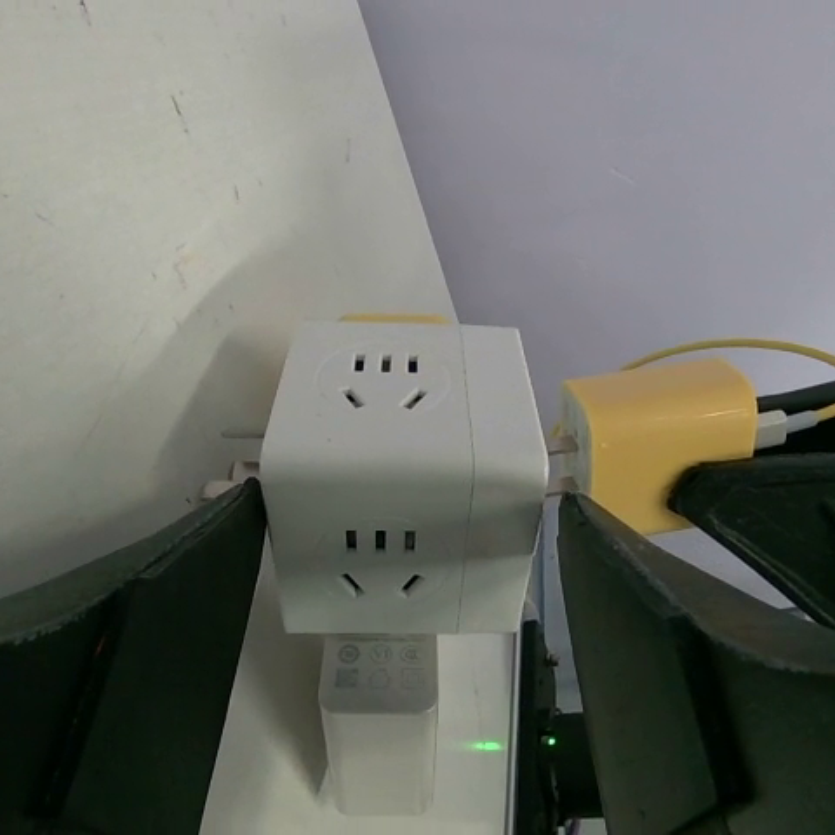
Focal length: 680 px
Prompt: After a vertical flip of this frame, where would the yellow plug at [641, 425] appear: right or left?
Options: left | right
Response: right

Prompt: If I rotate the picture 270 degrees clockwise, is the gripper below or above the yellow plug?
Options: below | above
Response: below

